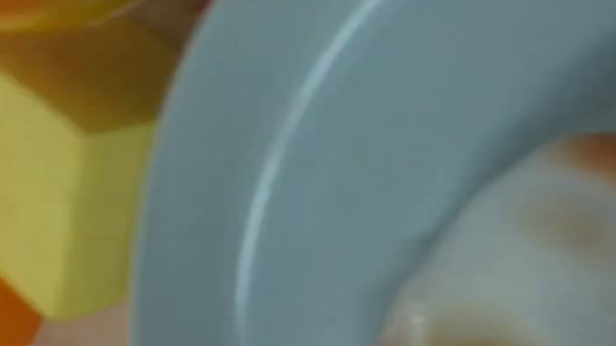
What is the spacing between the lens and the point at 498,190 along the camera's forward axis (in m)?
0.136

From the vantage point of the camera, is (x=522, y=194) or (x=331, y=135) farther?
(x=331, y=135)

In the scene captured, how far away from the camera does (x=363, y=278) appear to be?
0.529 ft

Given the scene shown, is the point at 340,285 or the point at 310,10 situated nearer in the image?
the point at 310,10

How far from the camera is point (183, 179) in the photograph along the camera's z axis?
159 millimetres

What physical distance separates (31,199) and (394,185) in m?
0.056

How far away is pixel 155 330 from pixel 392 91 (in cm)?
5.6

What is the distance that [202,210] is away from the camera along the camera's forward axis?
0.162 m

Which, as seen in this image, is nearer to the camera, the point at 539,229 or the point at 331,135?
the point at 539,229

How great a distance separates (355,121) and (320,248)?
23 millimetres

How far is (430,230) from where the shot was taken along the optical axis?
0.498 ft

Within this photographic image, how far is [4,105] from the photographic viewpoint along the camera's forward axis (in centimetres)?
15.9

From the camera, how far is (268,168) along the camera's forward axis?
0.526 ft

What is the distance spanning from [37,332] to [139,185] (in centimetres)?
8.4

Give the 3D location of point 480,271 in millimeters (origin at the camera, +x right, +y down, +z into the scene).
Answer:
(22, 13, 133)

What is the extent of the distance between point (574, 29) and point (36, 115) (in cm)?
7.8

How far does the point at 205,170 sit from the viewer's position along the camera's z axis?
0.520ft

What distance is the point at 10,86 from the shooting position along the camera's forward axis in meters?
0.157

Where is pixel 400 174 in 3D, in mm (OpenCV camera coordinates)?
(14, 0, 153)

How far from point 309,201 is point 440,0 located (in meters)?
0.039

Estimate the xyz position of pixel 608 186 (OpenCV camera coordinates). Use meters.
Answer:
(0.035, 0.002, 0.122)
